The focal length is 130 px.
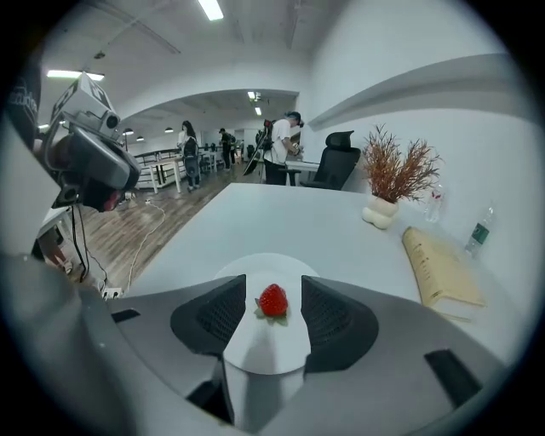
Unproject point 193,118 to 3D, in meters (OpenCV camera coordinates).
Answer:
(-2.887, -3.576, 3.630)

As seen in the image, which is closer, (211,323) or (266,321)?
(211,323)

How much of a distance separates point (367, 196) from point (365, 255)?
20.60 inches

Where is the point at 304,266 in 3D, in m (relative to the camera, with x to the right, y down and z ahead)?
(0.049, 0.077, 0.183)

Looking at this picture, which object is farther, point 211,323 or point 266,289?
point 266,289

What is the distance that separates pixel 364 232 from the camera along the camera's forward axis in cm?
28.8

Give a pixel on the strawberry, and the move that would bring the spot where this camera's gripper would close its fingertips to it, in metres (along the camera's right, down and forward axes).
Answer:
(272, 301), offset (0.008, 0.034, 0.011)

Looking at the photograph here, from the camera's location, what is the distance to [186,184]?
120.50 inches

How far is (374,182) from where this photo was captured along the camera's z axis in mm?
301

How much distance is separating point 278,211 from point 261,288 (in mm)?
236

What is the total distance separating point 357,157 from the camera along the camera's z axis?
0.828 meters

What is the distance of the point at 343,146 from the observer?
3.135ft

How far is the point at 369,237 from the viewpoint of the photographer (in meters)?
0.272

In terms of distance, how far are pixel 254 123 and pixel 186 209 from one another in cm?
414.4

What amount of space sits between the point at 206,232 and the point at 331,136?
1337 millimetres

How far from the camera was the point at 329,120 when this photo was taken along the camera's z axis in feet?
4.981

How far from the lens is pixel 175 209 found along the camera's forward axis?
1.868m

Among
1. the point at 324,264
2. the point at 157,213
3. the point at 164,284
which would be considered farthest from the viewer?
the point at 157,213
